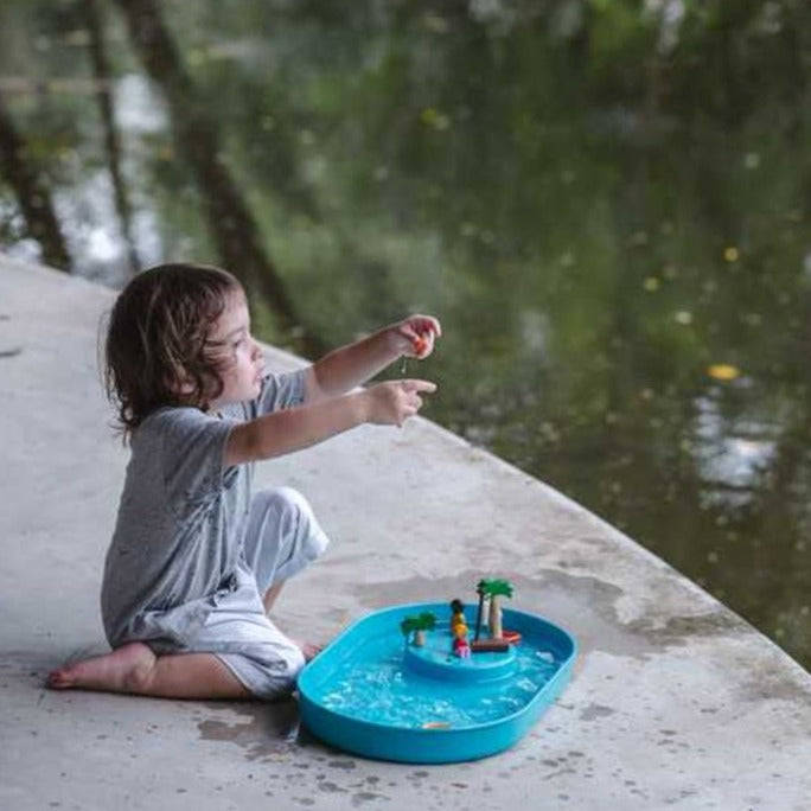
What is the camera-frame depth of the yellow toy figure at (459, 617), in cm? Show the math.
Edge pixels: (455, 598), (460, 635)
Physical size parallel to the image plane ≈ 6.5 cm
Size in the image = √((460 − 455)² + (635 − 598)²) = 37 px
Focal length ≈ 3130 px
Distance = focal length × physical size ÷ size in the image = 3130 × 6.5 ÷ 37 = 549.9 cm
